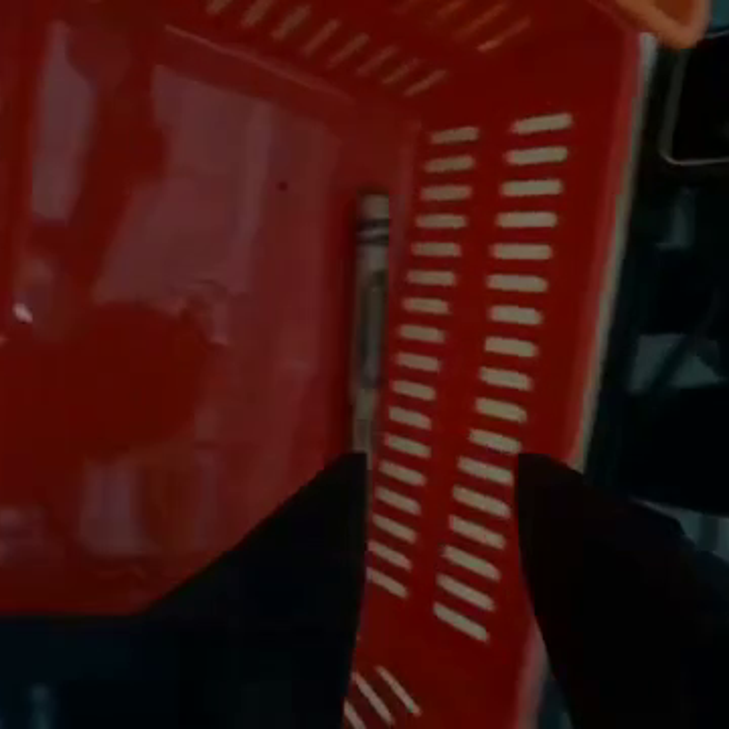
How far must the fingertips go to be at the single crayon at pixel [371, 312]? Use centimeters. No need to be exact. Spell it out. Seven centimetres
